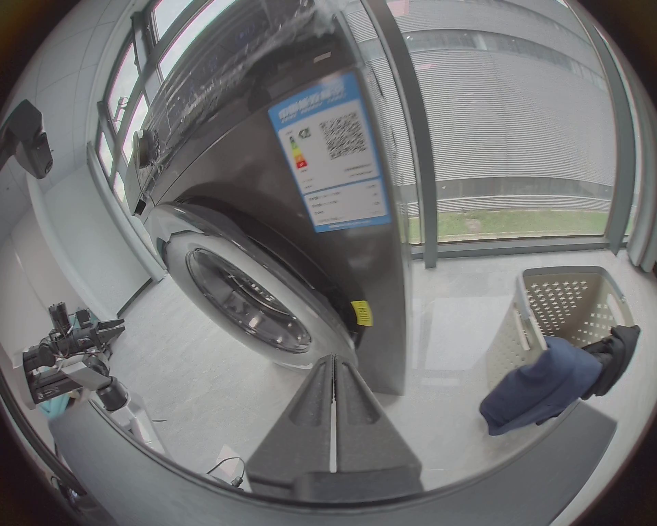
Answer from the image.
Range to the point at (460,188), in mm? 711 mm
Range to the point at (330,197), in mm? 136 mm
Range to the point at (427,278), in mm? 829 mm
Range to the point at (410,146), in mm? 621 mm
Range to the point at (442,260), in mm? 881 mm
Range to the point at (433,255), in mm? 823 mm
